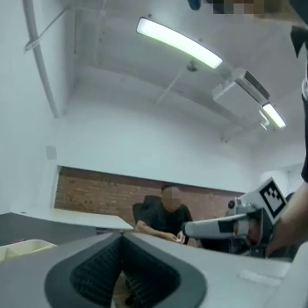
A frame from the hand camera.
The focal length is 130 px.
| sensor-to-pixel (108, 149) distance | 2.0m |
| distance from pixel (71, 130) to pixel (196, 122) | 2.7m |
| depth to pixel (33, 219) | 0.7m |
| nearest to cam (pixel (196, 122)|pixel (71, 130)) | Pixel (71, 130) |
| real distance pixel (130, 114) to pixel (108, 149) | 0.8m |
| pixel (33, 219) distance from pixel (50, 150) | 1.1m |
